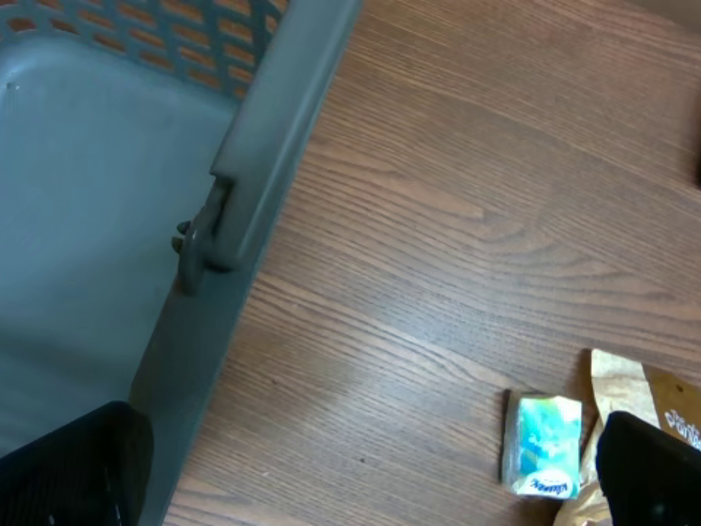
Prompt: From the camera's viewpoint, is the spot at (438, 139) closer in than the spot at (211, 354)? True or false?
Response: False

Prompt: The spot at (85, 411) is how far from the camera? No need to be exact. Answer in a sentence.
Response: The depth of the spot at (85, 411) is 329 mm.

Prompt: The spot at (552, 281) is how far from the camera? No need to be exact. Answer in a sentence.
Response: The camera is separated from the spot at (552, 281) by 397 mm.

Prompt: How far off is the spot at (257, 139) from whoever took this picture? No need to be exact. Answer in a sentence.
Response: From the lens, the spot at (257, 139) is about 107 mm away.

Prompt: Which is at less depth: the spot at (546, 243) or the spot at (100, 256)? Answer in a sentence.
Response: Of the two, the spot at (546, 243) and the spot at (100, 256), the one nearest the camera is the spot at (100, 256).

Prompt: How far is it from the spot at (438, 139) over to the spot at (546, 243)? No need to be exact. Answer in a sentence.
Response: Measured point to point, the spot at (438, 139) and the spot at (546, 243) are 129 mm apart.

